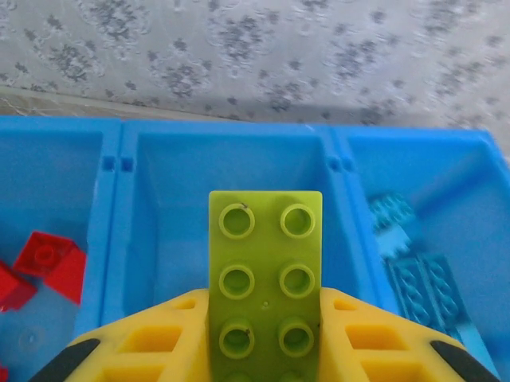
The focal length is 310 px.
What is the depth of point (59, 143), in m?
0.207
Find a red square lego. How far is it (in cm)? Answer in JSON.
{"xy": [45, 250], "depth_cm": 24.6}
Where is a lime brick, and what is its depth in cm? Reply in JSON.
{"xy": [264, 232], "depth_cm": 8.3}
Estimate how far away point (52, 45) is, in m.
0.313
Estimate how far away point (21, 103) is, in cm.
36.1
